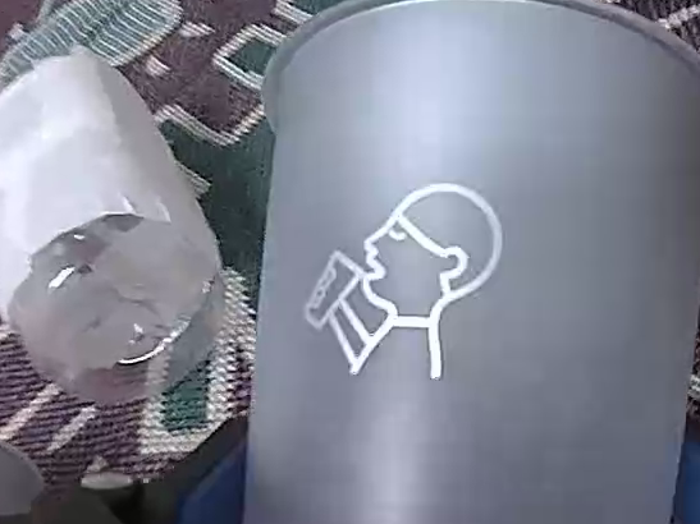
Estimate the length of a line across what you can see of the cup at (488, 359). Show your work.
Physical span ≈ 5.8 cm
Opposite edges: (256, 348), (690, 369)
Span in pixels = √((690 - 256)² + (369 - 348)²) = 435 px
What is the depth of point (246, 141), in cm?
32.5
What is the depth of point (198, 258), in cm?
26.0
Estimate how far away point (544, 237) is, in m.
0.115
